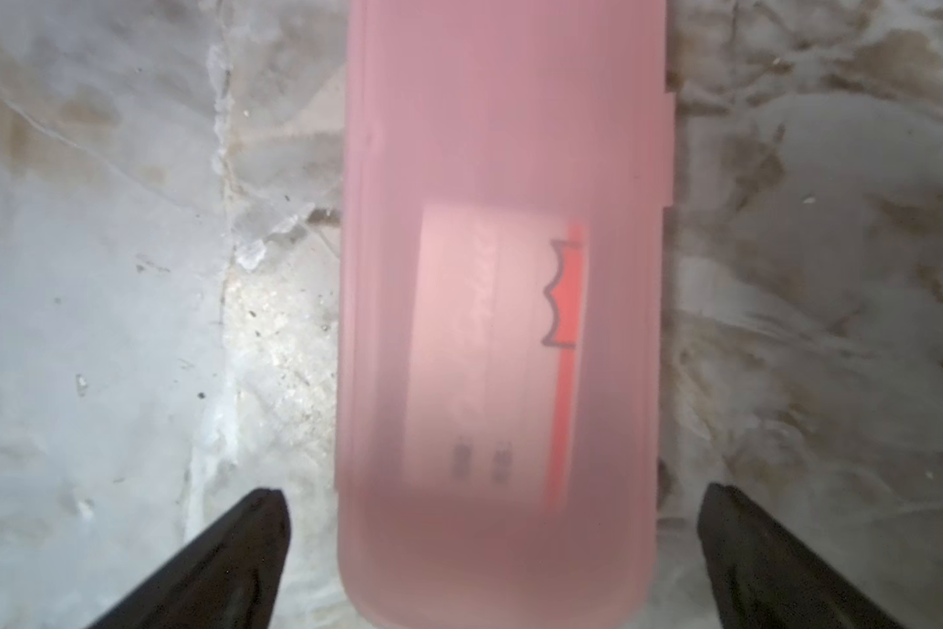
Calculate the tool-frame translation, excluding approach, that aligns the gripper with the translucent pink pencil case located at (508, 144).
It's 2 millimetres to the right and 61 millimetres up.
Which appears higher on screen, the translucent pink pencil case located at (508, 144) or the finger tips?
In the photo, the translucent pink pencil case located at (508, 144) appears higher than the finger tips.
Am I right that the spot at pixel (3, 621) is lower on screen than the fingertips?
Yes.
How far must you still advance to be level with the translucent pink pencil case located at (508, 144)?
54 millimetres or so.
